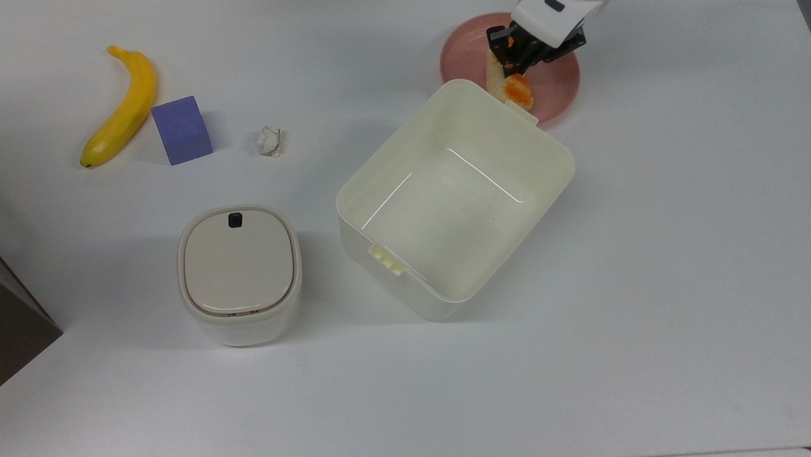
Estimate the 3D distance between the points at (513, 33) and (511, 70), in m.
0.093
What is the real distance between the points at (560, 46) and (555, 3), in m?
0.168
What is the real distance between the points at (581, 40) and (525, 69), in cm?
8.5
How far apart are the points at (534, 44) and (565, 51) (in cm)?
6.4
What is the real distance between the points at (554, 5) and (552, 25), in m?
0.023
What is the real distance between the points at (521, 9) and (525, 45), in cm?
13.0
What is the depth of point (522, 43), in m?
0.867
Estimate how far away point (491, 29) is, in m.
0.864
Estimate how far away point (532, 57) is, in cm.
90.7
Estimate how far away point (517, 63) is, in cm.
91.0
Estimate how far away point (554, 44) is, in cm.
74.2
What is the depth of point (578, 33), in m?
0.872
